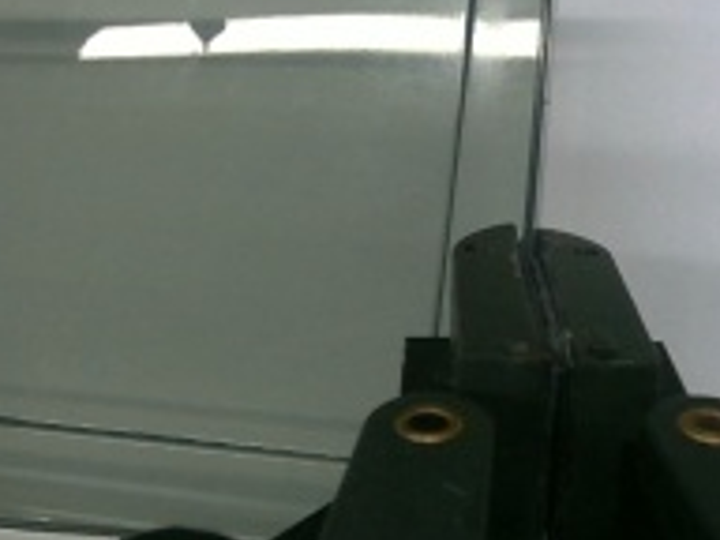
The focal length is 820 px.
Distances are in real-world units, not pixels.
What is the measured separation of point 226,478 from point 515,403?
0.070 metres

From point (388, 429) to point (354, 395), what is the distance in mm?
66

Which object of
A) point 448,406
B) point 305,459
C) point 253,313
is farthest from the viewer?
point 253,313

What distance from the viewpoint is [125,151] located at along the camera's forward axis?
0.181m

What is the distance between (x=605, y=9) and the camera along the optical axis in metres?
0.170

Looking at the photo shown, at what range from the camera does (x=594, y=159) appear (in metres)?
0.156

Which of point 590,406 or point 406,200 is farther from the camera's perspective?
point 406,200

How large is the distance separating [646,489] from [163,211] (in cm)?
12.4

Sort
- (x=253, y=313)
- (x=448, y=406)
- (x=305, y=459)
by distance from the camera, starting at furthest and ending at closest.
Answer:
1. (x=253, y=313)
2. (x=305, y=459)
3. (x=448, y=406)

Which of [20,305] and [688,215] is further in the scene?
[20,305]

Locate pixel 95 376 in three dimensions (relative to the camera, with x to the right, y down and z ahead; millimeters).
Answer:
(-47, 19, 154)

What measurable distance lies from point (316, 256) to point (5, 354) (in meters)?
0.062

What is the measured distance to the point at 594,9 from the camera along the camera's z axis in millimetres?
171

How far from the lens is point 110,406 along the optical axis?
14.8 cm

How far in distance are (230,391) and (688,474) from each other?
93mm

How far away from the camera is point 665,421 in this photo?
0.230ft

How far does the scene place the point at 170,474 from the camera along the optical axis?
0.136m

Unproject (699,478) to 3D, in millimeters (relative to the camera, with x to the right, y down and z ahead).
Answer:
(27, 17, 63)

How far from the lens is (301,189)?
166 mm

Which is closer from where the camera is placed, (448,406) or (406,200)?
(448,406)

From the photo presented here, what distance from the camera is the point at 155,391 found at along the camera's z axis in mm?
148

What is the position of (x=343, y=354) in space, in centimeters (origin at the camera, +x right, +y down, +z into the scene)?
(-0.2, 1.4, 14.1)
